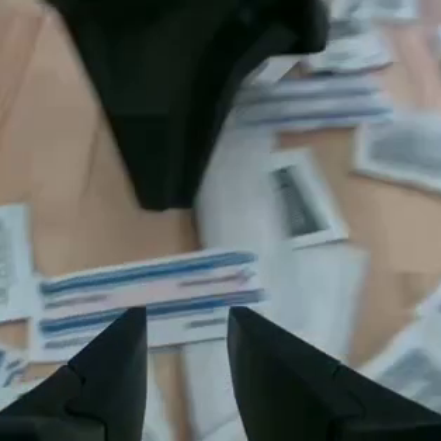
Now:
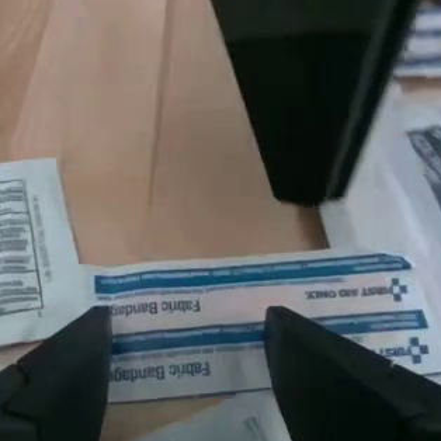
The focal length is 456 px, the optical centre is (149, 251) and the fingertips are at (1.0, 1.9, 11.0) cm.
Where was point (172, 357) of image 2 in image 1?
[87, 330]
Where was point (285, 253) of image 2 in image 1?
[168, 256]
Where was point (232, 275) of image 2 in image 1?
[131, 275]
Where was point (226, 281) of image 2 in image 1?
[127, 279]
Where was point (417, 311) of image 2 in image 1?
[254, 292]
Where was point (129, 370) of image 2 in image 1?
[59, 339]
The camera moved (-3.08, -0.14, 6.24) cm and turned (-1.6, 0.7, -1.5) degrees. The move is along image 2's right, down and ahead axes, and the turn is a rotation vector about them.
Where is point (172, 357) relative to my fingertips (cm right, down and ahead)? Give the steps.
Same point in image 1: (87, 330)
Lens distortion: small
Without the rotation = (87, 330) rotated by (1.6, -0.7, 1.5) degrees = (80, 315)
Disparity in x = 80 - 172 = -92 px
Pixels from centre = 80 - 149 = -69 px
Depth = (focal length * move right - pixels from centre * move ahead) / disparity = (456 * (-3.08) - (-69) * 6.24) / (-92) = (-1404.48 - (-430.56)) / (-92) = -973.92 / (-92) = 10.6 cm
Right of the camera = (x - centre x) * depth / focal length = (172 - 149) * 10.6 / 456 = 0.5 cm
Down from the camera = (y - centre y) * depth / focal length = (357 - 251) * 10.6 / 456 = 2.5 cm
From the fingertips = (right, down, depth) - fingertips = (0.5, 2.5, 10.6) - (1.0, 1.9, 11.0) = (-0.5, 0.6, -0.4) cm
Between the fingers? yes
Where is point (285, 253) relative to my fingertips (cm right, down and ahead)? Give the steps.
Same point in image 1: (168, 256)
Lens distortion: small
Without the rotation = (168, 256) rotated by (1.6, -0.7, 1.5) degrees = (162, 244)
Disparity in x = 162 - 285 = -123 px
Pixels from centre = 162 - 149 = 13 px
Depth = (focal length * move right - pixels from centre * move ahead) / disparity = (456 * (-3.08) - 13 * 6.24) / (-123) = (-1404.48 - 81.12) / (-123) = -1485.6 / (-123) = 12.1 cm
Right of the camera = (x - centre x) * depth / focal length = (285 - 149) * 12.1 / 456 = 3.6 cm
Down from the camera = (y - centre y) * depth / focal length = (253 - 251) * 12.1 / 456 = 0.1 cm
From the fingertips = (right, down, depth) - fingertips = (3.6, 0.1, 12.1) - (1.0, 1.9, 11.0) = (2.6, -1.8, 1.1) cm
Between the fingers? no
